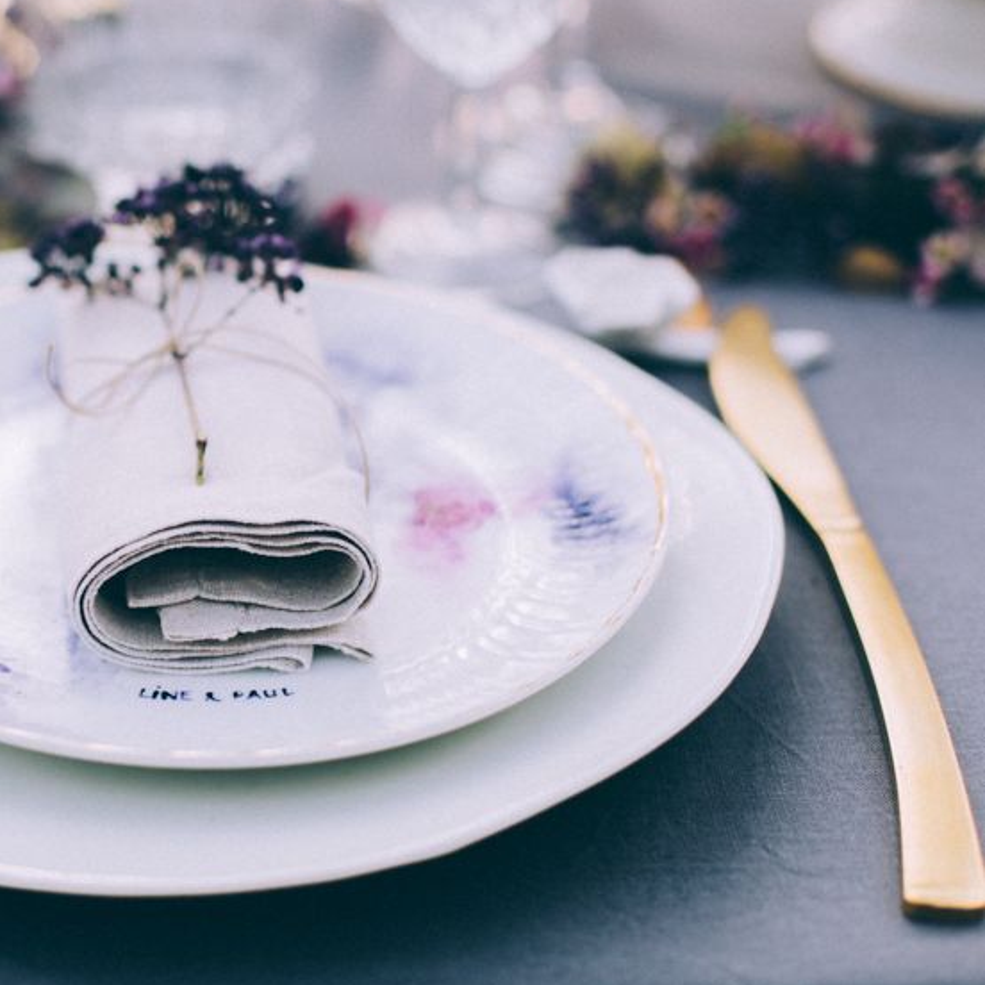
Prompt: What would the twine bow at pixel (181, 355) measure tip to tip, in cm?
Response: 7.3

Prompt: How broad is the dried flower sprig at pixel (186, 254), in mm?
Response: 66

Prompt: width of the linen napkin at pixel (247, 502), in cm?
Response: 6.2

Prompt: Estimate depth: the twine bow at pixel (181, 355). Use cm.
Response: 56.5

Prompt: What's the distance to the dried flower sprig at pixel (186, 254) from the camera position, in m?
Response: 0.603

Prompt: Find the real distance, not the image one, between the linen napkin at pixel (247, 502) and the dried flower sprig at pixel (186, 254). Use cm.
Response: 11.7

